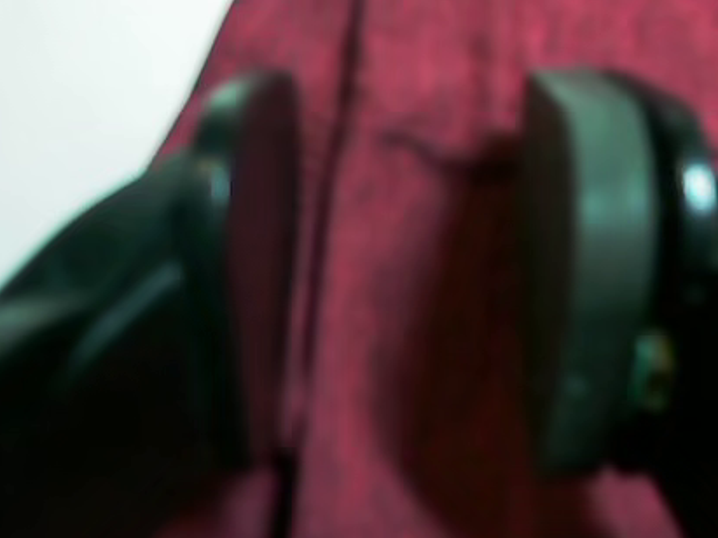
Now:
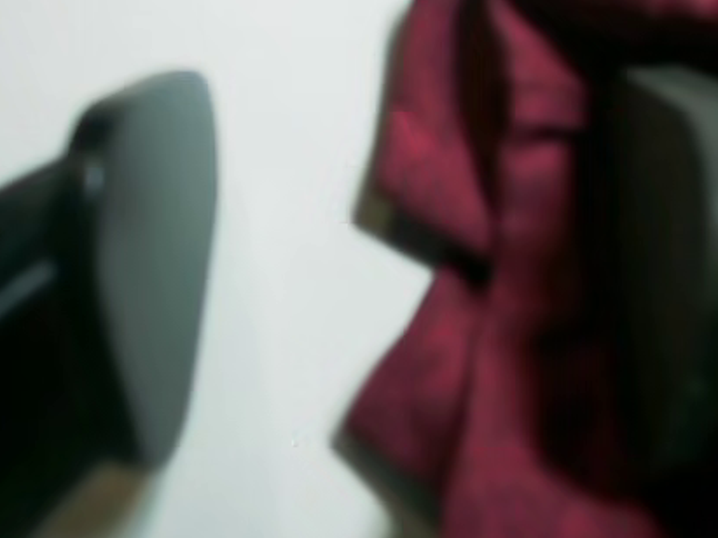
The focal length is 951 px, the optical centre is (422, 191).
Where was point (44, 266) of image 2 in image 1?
on the gripper
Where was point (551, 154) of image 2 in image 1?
moved
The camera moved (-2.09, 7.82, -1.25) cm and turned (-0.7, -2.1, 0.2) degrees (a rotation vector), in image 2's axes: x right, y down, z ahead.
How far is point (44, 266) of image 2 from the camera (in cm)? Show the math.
Match in image 1: it moves with the camera, so can't triangulate
Depth by eye ≈ 8.0 cm
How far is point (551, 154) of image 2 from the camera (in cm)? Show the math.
Match in image 1: it moved, so can't triangulate
Depth by eye ≈ 11.4 cm
